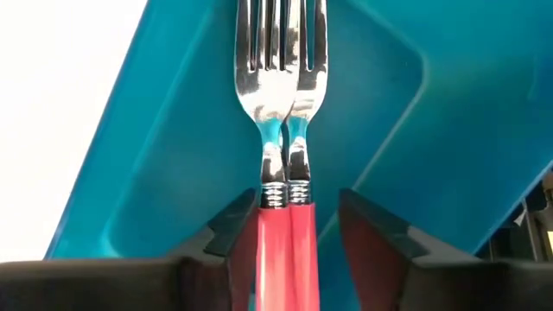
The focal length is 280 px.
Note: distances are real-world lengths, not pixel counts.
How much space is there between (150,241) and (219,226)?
0.10 m

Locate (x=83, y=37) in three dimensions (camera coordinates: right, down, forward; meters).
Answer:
(-0.075, -0.047, 0.109)

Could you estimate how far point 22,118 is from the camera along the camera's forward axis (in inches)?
4.58

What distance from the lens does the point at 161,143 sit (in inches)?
5.15

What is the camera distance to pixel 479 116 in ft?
0.38

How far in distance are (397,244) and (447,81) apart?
103mm

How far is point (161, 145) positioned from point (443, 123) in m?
0.13

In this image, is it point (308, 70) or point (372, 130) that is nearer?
point (308, 70)

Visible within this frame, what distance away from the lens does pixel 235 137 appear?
13.7 centimetres

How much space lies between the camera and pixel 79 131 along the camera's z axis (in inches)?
4.83

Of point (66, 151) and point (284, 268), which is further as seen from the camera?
point (66, 151)

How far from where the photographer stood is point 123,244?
147 mm

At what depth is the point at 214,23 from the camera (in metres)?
0.12

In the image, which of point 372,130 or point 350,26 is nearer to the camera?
point 350,26

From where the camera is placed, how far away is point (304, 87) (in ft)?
0.35

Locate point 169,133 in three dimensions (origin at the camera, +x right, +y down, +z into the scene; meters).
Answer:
(-0.049, -0.010, 0.130)

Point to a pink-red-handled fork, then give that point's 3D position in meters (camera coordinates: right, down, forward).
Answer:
[283, 112], at (0.003, -0.017, 0.108)

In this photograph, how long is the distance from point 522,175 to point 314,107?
7.8cm
